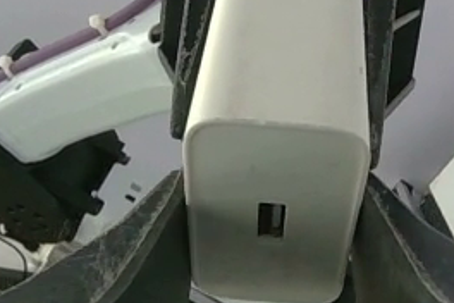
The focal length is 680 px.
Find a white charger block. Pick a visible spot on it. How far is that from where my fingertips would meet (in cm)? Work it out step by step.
Where the fingertips would meet: at (271, 183), depth ≈ 14.9 cm
White charger block: at (277, 147), depth ≈ 11.1 cm
Forward = object depth − fingertip depth = 11.1 − 14.9 = -3.8 cm
Right of the fingertips ≈ 0.1 cm
Down from the fingertips ≈ -1.1 cm
Straight-line distance = √(forward² + right² + down²) = √((-3.8)² + 0.1² + (-1.1)²) = 4.0 cm
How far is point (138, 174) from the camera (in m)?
0.874
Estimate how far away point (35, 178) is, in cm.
46.8
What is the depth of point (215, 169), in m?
0.115
